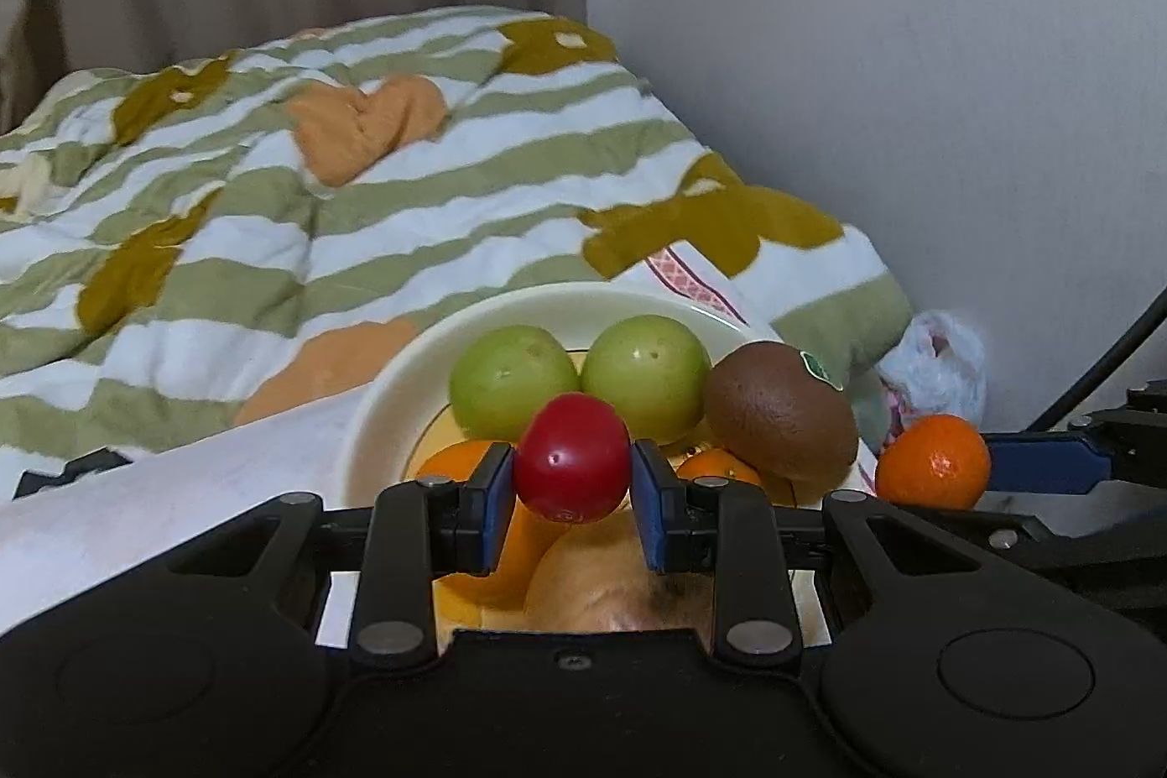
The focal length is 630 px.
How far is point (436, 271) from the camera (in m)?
0.57
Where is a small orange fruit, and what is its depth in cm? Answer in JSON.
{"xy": [936, 463], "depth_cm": 14.8}
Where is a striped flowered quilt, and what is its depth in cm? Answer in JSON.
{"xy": [190, 251], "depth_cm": 54.3}
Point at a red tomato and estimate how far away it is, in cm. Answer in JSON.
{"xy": [573, 459], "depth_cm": 14.5}
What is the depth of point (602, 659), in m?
0.06
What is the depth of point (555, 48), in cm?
93.7
